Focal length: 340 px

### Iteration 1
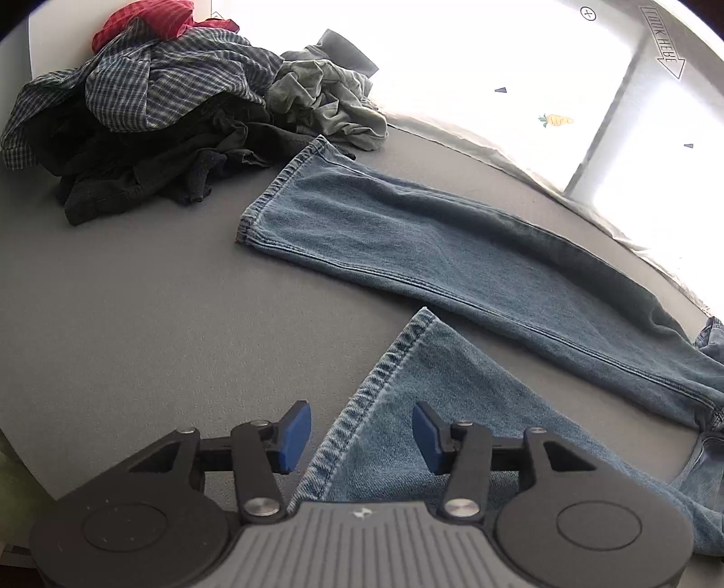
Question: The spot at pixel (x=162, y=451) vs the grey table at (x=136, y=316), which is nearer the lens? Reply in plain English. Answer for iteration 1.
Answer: Closer: the spot at pixel (x=162, y=451)


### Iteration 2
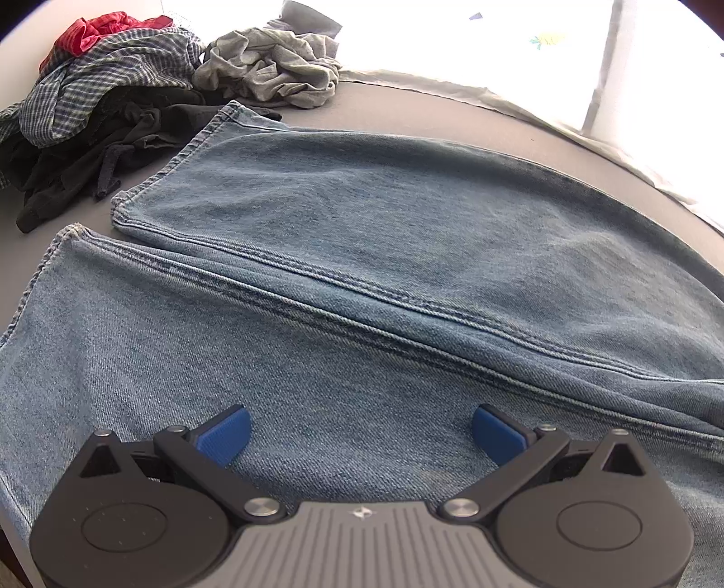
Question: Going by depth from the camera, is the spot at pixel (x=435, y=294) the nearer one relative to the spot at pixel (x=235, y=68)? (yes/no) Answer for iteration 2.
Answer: yes


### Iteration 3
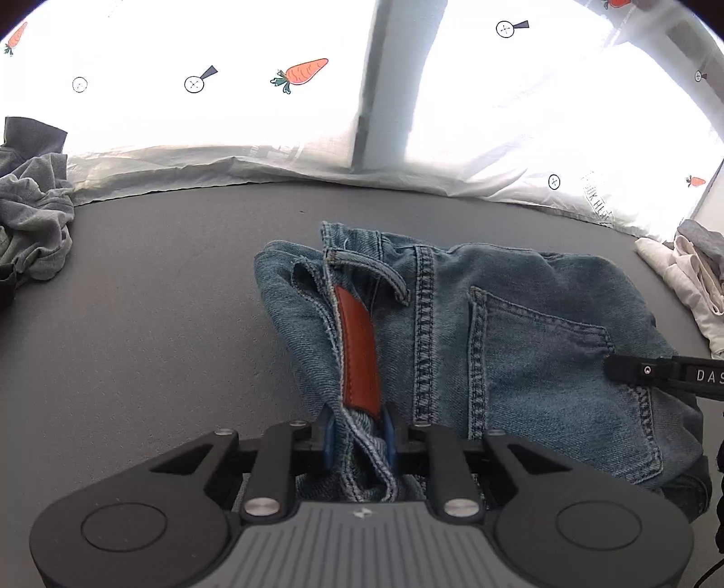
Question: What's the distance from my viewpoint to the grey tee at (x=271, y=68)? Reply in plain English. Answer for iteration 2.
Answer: Roughly 36.8 centimetres.

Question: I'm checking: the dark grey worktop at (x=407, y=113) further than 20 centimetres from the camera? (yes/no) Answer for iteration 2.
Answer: yes

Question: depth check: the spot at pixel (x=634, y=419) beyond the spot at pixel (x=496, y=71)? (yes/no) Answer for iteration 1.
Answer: no

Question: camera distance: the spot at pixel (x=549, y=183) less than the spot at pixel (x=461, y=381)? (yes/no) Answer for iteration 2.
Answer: no

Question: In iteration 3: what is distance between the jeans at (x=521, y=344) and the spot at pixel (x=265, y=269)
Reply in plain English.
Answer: Roughly 15.3 centimetres in a straight line.

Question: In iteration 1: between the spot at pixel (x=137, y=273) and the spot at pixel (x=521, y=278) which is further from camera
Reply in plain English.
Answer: It would be the spot at pixel (x=521, y=278).

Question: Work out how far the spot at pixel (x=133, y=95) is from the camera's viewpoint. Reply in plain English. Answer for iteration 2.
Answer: Approximately 26.9 centimetres.

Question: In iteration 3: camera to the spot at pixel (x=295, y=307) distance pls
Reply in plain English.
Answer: About 15.7 centimetres from the camera.

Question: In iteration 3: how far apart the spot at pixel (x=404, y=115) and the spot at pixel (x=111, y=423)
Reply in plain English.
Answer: About 45.8 centimetres apart.

